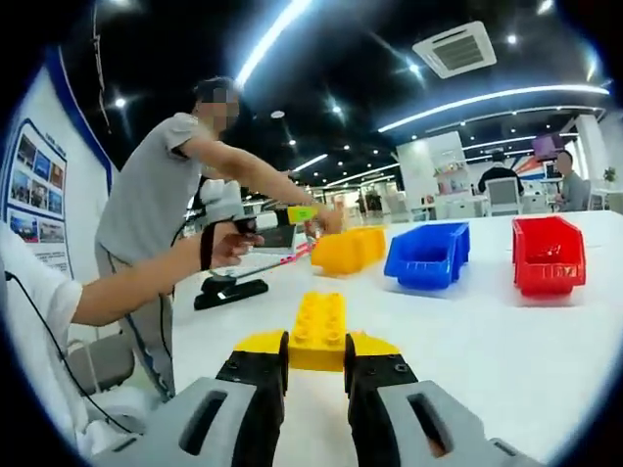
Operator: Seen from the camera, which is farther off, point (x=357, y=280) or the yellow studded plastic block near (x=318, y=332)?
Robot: Point (x=357, y=280)
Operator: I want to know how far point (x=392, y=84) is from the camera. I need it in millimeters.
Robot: 2358 millimeters
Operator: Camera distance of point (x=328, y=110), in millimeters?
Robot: 3097 millimeters
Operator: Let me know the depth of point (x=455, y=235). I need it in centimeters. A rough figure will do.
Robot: 25 centimeters
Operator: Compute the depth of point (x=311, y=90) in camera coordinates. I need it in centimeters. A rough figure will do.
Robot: 251 centimeters
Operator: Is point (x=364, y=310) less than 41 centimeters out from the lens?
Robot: Yes
